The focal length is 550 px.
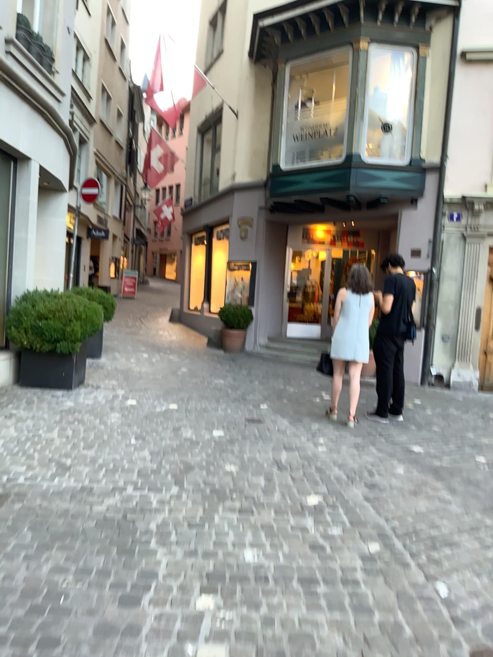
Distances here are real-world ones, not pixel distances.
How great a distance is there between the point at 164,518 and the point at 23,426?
6.58 ft

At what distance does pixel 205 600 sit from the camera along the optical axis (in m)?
2.31

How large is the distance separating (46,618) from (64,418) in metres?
2.86

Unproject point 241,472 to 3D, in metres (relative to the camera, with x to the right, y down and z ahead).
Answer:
(-0.03, 1.08, 3.94)

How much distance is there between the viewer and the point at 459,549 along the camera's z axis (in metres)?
2.96

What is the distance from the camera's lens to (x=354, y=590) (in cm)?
248

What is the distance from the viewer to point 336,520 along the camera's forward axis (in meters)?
3.22

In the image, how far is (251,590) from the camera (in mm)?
2414

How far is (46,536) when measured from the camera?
2.75 m

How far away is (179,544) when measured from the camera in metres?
2.78

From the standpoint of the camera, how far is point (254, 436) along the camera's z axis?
4.86 metres

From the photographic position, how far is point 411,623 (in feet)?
7.37

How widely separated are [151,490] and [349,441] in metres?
2.12

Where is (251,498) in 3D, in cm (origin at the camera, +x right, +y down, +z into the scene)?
(4, 112, 348)

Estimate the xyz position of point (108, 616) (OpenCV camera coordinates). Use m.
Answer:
(-0.54, 1.15, 2.15)
